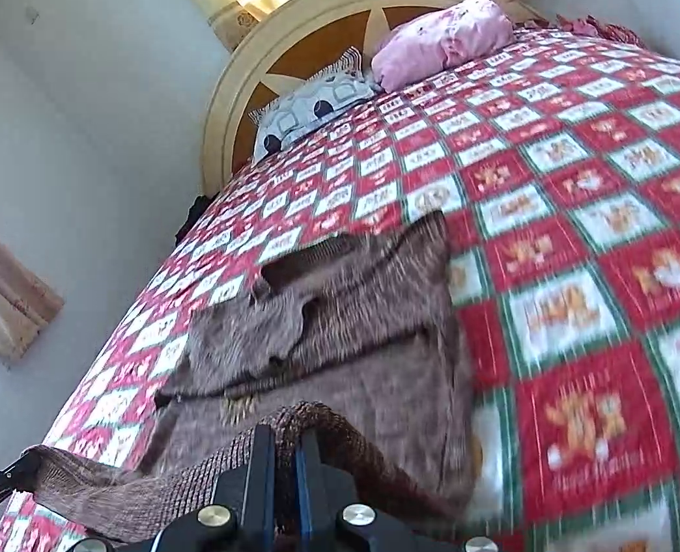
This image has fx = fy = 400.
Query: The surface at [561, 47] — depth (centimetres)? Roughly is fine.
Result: roughly 82 centimetres
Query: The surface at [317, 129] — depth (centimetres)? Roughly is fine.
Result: roughly 150 centimetres
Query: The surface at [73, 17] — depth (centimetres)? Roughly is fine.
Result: roughly 152 centimetres
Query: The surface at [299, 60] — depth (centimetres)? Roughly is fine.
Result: roughly 163 centimetres
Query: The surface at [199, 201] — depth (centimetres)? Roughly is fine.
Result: roughly 205 centimetres
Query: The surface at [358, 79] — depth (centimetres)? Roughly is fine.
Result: roughly 145 centimetres
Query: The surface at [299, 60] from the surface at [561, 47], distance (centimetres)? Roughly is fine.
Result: roughly 117 centimetres
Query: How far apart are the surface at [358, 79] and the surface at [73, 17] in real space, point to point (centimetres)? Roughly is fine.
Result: roughly 166 centimetres
